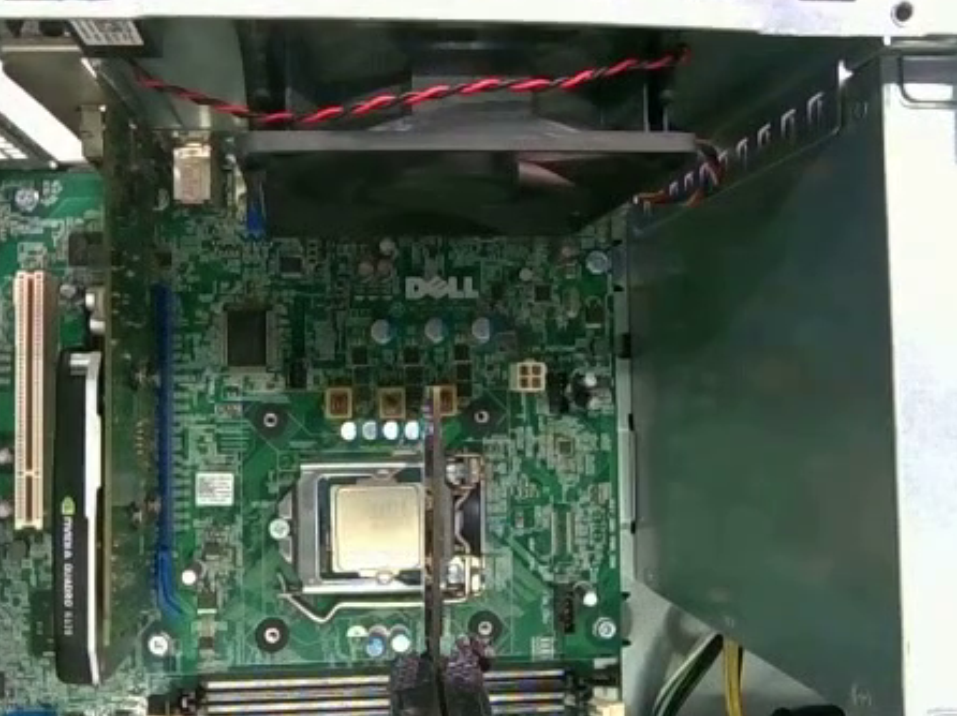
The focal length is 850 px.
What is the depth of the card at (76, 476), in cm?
22.9
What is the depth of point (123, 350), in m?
0.240
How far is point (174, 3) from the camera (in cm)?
14.7
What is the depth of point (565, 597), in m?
0.300
